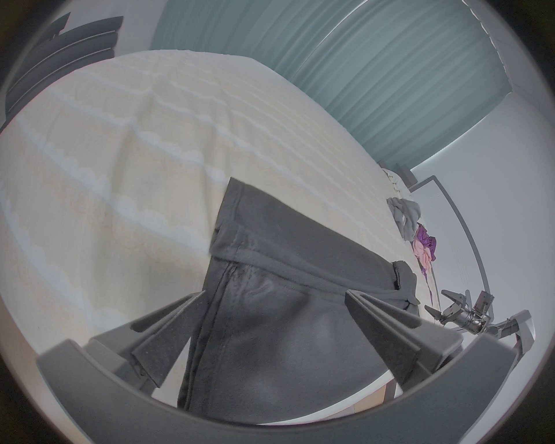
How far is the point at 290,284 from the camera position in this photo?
0.449ft

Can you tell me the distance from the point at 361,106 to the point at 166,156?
1.681 metres

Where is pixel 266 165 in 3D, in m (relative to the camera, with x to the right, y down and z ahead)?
(-0.014, -0.080, 0.204)

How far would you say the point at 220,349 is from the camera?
0.262 feet

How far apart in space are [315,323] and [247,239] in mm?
107

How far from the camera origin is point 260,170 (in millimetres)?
192

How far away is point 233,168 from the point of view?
166mm

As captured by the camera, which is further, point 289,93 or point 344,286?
point 289,93

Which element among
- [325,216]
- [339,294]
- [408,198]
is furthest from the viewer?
[408,198]

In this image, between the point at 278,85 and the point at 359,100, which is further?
the point at 359,100

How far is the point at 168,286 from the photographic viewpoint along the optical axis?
0.280 feet

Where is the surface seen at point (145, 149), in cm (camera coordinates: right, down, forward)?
(-13.0, -7.1, 10.9)

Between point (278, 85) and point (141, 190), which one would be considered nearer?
point (141, 190)

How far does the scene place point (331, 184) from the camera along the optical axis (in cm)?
30.2

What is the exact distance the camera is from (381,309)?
0.202 ft

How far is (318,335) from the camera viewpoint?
126 millimetres

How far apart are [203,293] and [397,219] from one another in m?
0.744

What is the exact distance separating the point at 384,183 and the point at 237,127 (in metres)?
0.978

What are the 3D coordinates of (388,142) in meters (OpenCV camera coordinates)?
(1.229, -0.876, 1.308)

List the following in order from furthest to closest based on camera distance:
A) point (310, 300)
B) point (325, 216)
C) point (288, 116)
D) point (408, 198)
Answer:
1. point (408, 198)
2. point (288, 116)
3. point (325, 216)
4. point (310, 300)

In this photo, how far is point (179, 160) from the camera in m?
0.129

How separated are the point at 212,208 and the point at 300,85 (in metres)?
1.537

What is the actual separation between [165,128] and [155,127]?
0.041 feet
